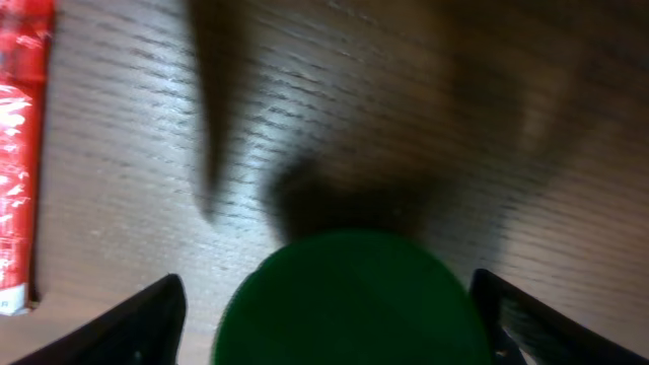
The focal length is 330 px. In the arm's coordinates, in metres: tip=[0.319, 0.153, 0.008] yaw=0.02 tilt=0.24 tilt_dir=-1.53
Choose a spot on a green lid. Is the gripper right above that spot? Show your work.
Green lid: at (350, 299)
Where the gripper would land: (321, 246)
Error right in the image ≈ 0.007 m
Error up in the image ≈ 0.016 m, ignoring height (the point only appears below the landing spot because of the viewpoint)
Image right, in the arm's axes = (cos(yaw), sin(yaw)) = (cos(0.02), sin(0.02)) = (1.000, 0.020)
Image up, in the arm's axes = (-sin(yaw), cos(yaw)) = (-0.020, 1.000)
Move = error right × image right + error up × image up = 0.007 × (1.000, 0.020) + 0.016 × (-0.020, 1.000) = (0.007, 0.016) m
Target = tip + move = (0.319, 0.153) + (0.007, 0.016) = (0.326, 0.169) m
Distance to move = √(0.007² + 0.016²) = 0.017 m
Lined up (within 0.02 m)? 0.017 < 0.02, so yes
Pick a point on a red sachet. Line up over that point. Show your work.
Red sachet: at (21, 170)
Where the gripper would land: (321, 246)
Error right in the image ≈ -0.080 m
Error up in the image ≈ 0.034 m
Image right, in the arm's axes = (cos(yaw), sin(yaw)) = (cos(0.02), sin(0.02)) = (1.000, 0.020)
Image up, in the arm's axes = (-sin(yaw), cos(yaw)) = (-0.020, 1.000)
Move = error right × image right + error up × image up = -0.080 × (1.000, 0.020) + 0.034 × (-0.020, 1.000) = (-0.081, 0.032) m
Target = tip + move = (0.319, 0.153) + (-0.081, 0.032) = (0.238, 0.185) m
Distance to move = √((-0.081)² + 0.032²) = 0.087 m
Lined up before moving (within 0.02 m)? 0.087 ≥ 0.02, so no
